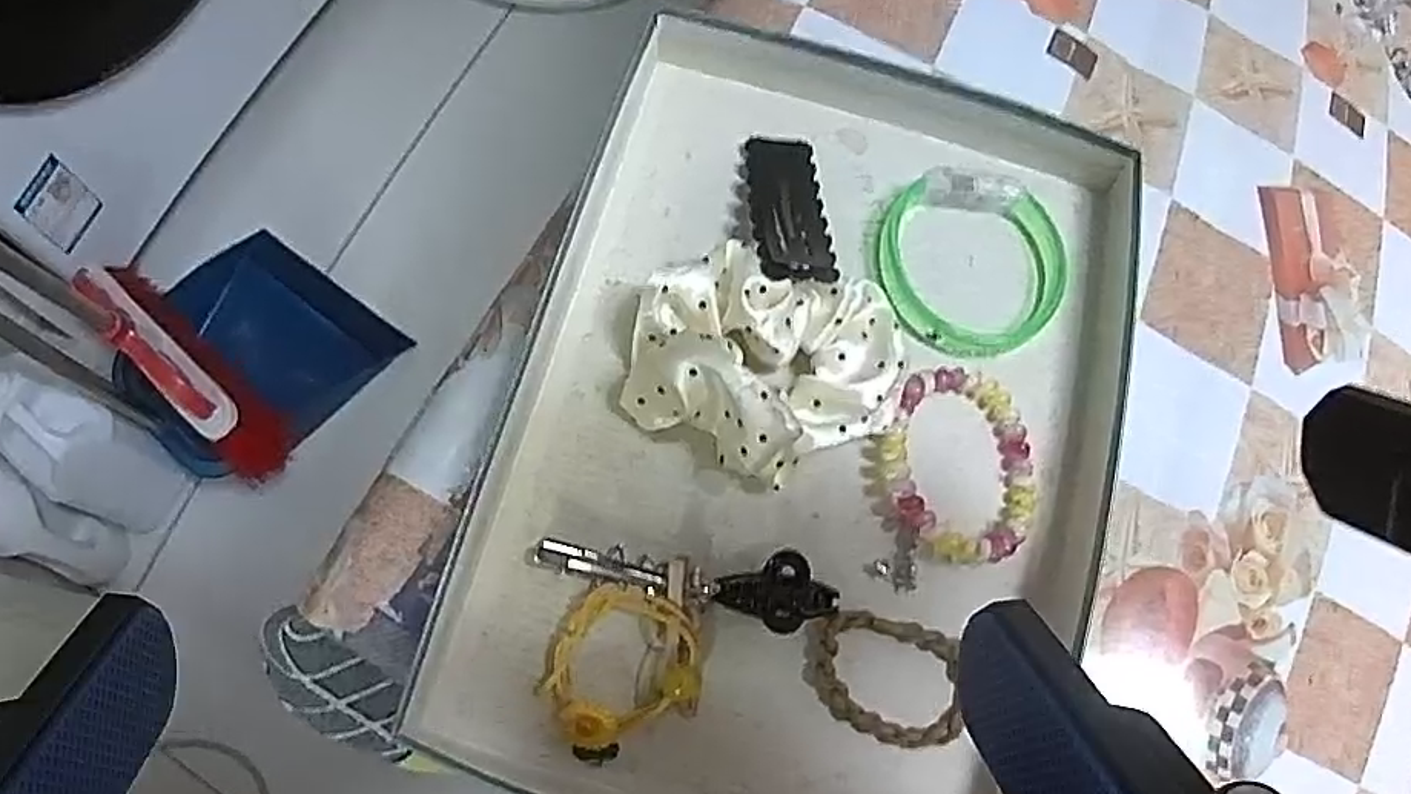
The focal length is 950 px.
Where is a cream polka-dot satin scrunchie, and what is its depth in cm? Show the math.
Position in the image: (720, 318)
Edges: (634, 327), (892, 407)
Apparent span = √((892 − 634)² + (407 − 327)²) = 270 px
True span ≈ 9.5 cm
Distance = focal length × true span / apparent span = 950 × 9.5 / 270 = 33.4 cm
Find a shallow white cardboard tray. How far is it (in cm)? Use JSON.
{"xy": [763, 776], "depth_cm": 29.4}
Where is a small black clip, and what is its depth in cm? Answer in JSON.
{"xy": [780, 596], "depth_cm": 29.6}
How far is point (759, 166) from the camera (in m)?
0.363
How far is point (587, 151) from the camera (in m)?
1.058
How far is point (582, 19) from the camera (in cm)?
112.6
